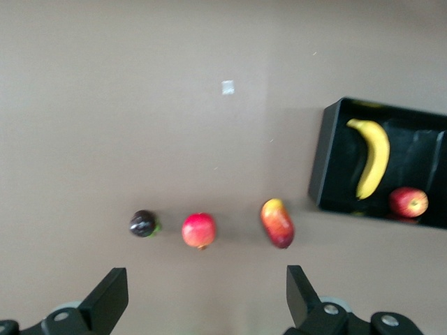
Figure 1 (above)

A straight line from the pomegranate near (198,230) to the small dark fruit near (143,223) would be 12.7cm long.
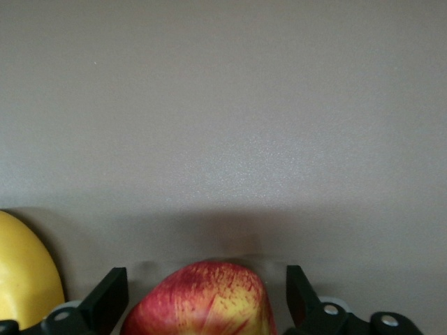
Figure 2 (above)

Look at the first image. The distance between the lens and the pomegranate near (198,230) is 59.9cm.
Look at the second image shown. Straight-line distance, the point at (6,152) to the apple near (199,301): 16.6cm.
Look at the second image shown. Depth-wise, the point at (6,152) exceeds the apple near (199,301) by 6.6cm.
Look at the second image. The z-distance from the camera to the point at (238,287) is 12.4cm.
